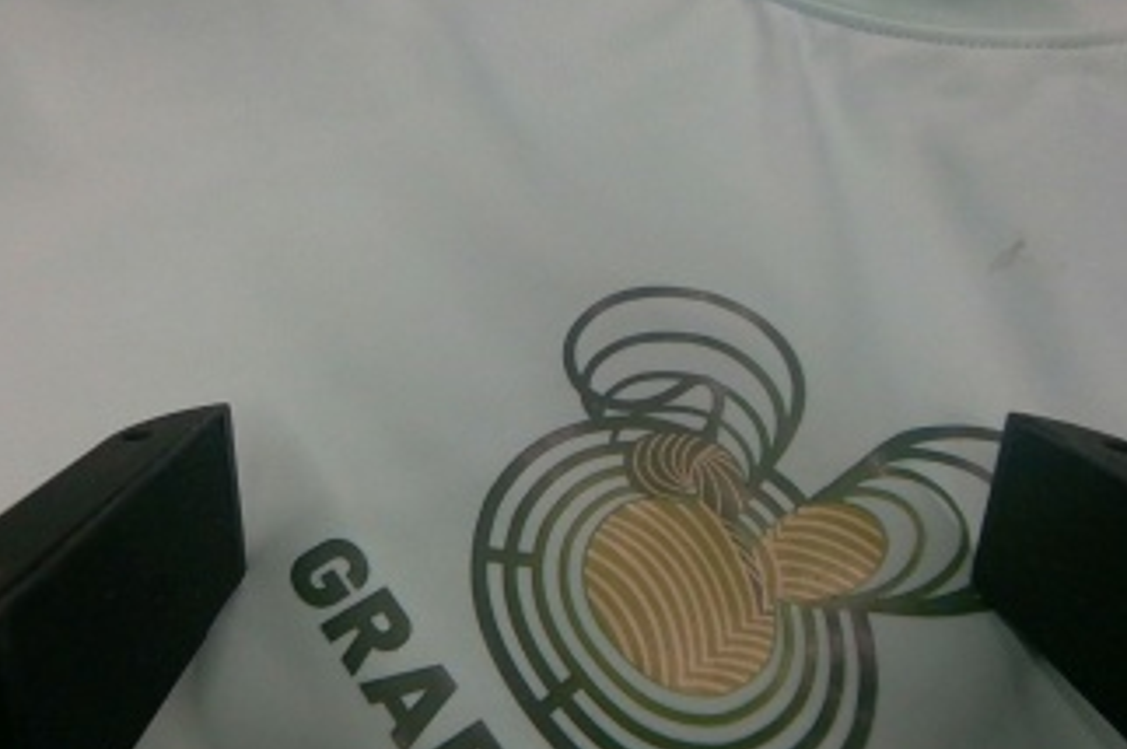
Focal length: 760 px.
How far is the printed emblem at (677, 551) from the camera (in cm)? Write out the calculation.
Actual size ~ 4.9 cm
Endpoints: (509, 467), (873, 649)
Size in the image = sqrt((873 - 509)**2 + (649 - 467)**2) = 407 px
Depth = focal length * actual size / size in the image = 760 * 4.9 / 407 = 9.1 cm
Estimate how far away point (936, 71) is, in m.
0.136
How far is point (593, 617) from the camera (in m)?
0.091
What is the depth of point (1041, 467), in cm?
7.0
